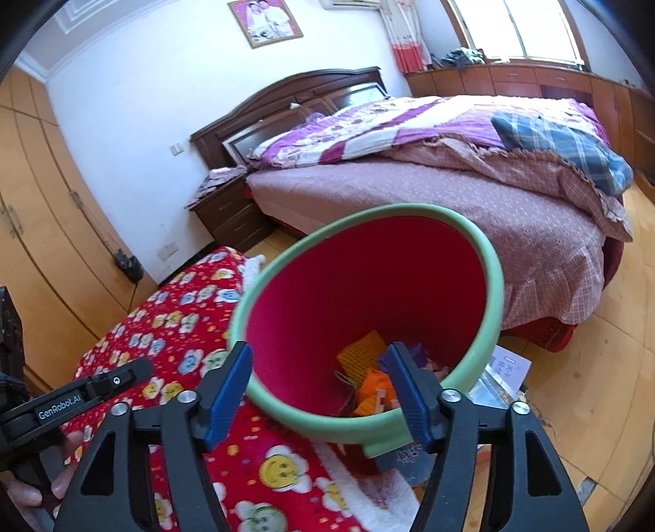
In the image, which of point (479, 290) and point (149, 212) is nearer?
point (479, 290)

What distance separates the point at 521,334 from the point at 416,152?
0.589 meters

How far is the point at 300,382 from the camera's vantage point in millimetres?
298

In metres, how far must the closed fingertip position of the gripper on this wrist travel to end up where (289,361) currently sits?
0.180

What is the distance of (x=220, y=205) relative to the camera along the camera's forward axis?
1.590 meters

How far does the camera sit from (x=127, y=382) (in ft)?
0.434

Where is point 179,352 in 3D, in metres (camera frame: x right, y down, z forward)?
(-0.178, 0.090, 0.272)

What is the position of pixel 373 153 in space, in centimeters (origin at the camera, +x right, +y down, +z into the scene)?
(19.8, -48.5, 86.8)

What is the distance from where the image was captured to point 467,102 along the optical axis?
1.106 m

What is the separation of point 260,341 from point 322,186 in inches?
30.13

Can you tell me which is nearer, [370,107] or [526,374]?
[526,374]

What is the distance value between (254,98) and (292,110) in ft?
1.117

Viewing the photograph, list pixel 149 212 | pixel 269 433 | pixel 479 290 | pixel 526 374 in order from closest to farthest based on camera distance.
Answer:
pixel 269 433 < pixel 479 290 < pixel 526 374 < pixel 149 212

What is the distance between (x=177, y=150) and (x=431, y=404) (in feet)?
7.028

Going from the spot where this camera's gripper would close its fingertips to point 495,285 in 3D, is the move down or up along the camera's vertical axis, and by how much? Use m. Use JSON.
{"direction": "up", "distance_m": 0.033}

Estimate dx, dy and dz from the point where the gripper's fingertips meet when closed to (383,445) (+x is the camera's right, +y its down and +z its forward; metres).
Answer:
(0.037, 0.066, 0.001)

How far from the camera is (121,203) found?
1441mm

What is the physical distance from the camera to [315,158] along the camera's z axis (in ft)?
3.758

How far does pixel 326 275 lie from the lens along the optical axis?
0.327 metres

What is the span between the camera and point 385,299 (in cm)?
35.0

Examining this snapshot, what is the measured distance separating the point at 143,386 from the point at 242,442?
206 millimetres

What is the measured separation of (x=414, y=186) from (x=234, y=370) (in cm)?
62.9

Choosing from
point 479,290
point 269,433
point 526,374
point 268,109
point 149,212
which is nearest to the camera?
point 269,433

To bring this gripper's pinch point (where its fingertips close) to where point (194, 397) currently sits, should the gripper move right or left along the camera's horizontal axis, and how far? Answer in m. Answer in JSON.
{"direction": "left", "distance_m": 0.044}

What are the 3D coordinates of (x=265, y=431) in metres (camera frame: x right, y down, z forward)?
(-0.041, 0.111, 0.159)

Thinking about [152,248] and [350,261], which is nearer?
[350,261]

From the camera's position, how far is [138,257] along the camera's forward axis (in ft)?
5.432
